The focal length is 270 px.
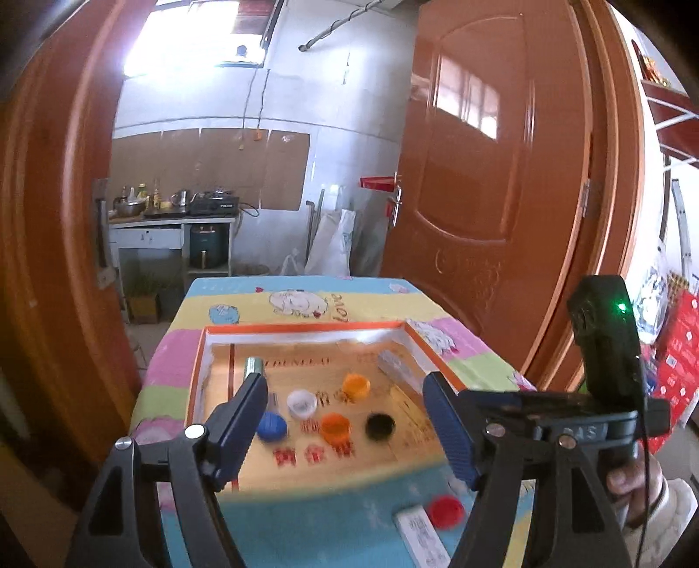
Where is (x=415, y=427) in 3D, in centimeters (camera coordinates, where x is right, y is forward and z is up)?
(7.3, 26.2, -13.1)

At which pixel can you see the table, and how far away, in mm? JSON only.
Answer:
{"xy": [306, 524], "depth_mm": 151}

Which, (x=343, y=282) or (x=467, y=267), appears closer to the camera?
(x=343, y=282)

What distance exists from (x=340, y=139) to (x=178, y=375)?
7.313 feet

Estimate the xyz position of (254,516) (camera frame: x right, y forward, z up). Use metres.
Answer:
(-0.071, 0.148, -0.162)

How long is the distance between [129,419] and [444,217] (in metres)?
0.978

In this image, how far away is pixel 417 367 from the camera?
0.358 metres

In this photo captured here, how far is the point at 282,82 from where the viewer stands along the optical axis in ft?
5.073

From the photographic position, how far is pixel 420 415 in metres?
0.276

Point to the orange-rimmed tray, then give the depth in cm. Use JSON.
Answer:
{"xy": [306, 327], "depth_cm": 36.5}

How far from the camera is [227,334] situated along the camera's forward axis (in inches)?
12.98

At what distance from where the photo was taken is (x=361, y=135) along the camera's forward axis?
1.966 meters

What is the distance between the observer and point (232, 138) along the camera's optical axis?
1.640 metres

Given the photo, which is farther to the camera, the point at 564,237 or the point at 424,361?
the point at 564,237

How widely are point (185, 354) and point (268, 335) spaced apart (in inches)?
4.68

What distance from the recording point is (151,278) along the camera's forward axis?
1.602 meters

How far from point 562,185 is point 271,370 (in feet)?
2.380

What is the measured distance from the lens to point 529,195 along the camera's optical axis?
538 millimetres

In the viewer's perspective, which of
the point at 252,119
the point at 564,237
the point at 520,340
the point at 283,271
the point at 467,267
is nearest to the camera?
the point at 564,237
